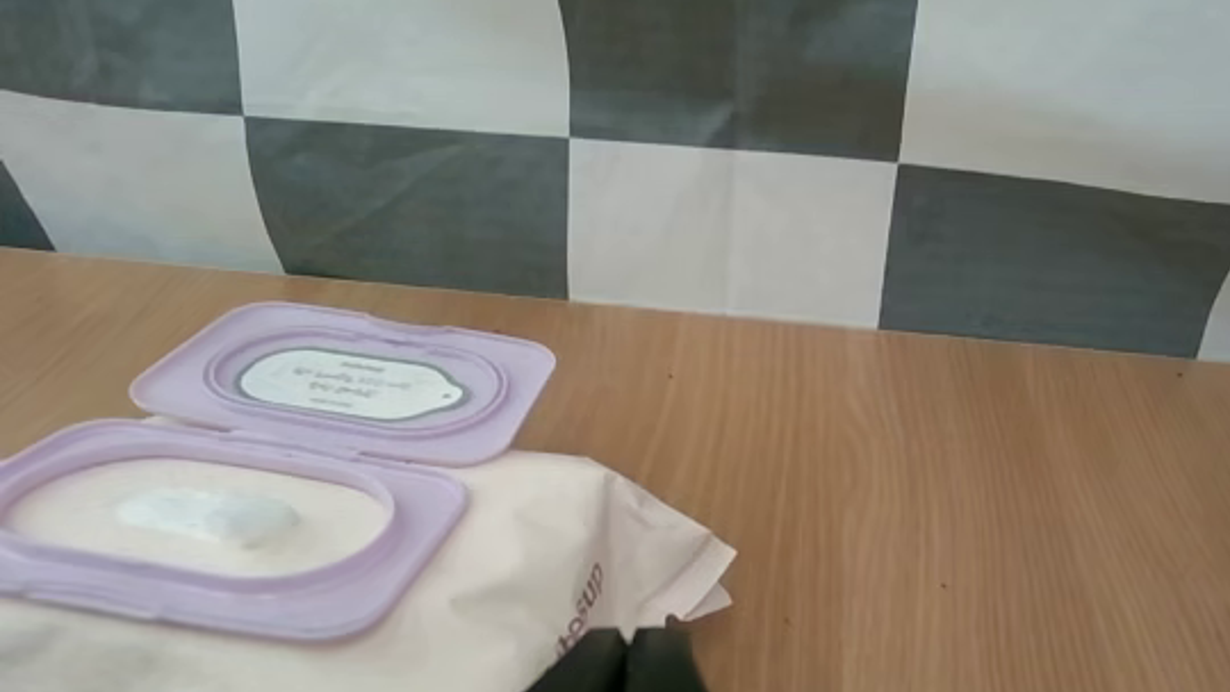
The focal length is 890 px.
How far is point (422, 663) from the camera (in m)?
0.182
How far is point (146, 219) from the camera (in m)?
0.449
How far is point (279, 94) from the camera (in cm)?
41.0
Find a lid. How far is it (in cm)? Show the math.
Position in the image: (306, 376)
Edge pixels: (171, 354), (529, 411)
Span in the image = sqrt((529 - 171)**2 + (411 - 354)**2) = 363 px
True span ~ 10.9 cm
Distance = focal length * true span / span in the image = 890 * 10.9 / 363 = 26.7 cm
